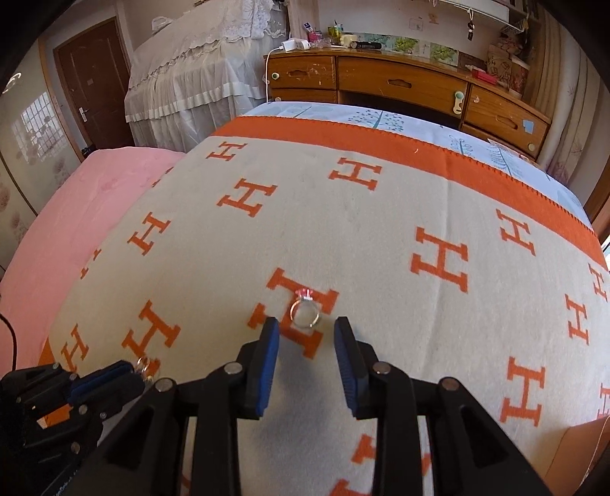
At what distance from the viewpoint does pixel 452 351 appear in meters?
0.111

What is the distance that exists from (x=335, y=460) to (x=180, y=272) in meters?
0.164

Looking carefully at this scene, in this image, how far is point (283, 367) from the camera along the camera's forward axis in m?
0.119

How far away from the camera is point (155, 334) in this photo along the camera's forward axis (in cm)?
13.5

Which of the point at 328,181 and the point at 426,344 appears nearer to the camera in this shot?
the point at 426,344

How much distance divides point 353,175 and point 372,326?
145mm

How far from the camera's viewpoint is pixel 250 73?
813mm

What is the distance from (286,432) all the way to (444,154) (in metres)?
0.312

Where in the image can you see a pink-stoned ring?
[304, 311]

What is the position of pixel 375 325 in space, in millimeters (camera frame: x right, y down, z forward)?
(40, 36, 127)

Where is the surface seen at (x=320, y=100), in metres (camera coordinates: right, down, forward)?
(0.062, -0.681, 0.808)

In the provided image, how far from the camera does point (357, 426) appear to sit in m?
0.096

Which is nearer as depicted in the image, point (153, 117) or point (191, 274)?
point (191, 274)

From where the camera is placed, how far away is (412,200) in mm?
183

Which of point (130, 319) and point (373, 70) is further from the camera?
point (373, 70)

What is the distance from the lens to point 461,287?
0.437ft

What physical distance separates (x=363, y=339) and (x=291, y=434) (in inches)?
2.62

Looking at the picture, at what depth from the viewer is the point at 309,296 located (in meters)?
0.143
